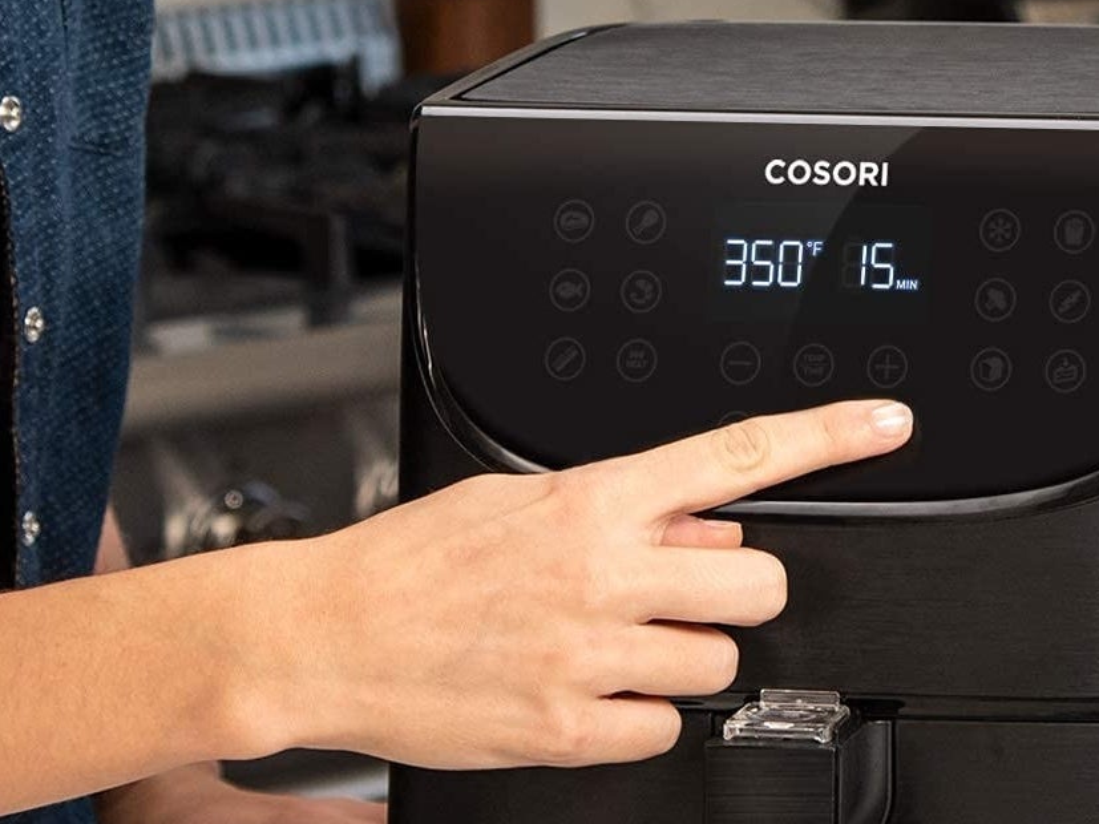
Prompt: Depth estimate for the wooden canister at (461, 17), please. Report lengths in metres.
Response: Roughly 3.00 metres from the viewpoint.

